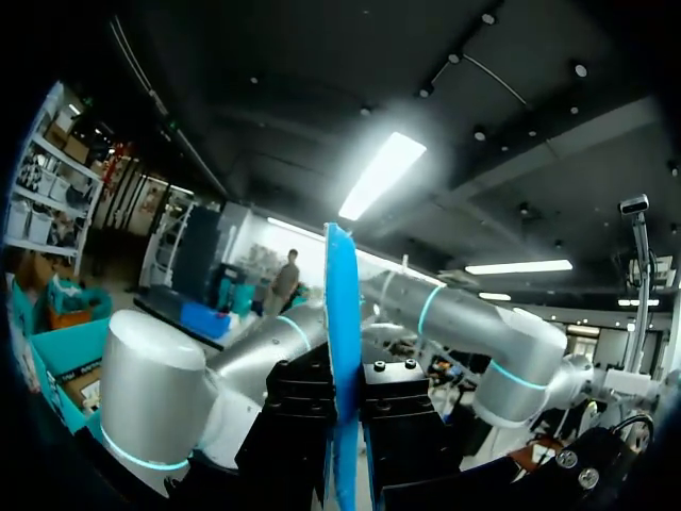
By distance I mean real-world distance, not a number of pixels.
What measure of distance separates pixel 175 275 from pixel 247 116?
2526 mm

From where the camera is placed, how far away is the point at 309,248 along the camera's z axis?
5.319 meters

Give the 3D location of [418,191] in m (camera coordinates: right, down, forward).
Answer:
(1.043, -1.033, 3.054)

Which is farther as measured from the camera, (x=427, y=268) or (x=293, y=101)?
(x=427, y=268)

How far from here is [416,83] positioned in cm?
150.4

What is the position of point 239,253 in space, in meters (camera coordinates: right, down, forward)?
(-2.502, -0.192, 4.850)

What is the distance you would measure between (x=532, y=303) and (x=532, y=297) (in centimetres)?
32.9

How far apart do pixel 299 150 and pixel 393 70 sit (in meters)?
2.007

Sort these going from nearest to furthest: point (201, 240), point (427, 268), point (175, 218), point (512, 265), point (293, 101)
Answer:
point (201, 240), point (293, 101), point (512, 265), point (175, 218), point (427, 268)

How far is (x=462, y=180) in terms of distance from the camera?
2222mm

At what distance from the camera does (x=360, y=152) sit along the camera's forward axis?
9.132 ft

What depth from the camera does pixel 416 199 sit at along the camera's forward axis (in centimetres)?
317.7

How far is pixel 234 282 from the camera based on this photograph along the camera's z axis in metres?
1.783

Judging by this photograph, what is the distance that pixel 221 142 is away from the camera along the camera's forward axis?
3223mm

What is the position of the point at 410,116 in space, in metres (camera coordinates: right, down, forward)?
(0.661, -1.522, 1.935)

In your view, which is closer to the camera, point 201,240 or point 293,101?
point 201,240

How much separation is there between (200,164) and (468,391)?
5626 mm

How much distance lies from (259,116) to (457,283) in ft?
18.034

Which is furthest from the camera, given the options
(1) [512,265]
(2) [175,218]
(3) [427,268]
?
(3) [427,268]

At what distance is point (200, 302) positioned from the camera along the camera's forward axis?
1427 mm

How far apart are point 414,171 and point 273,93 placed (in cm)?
211.3

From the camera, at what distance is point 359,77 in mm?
1660

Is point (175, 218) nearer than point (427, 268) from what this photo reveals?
Yes
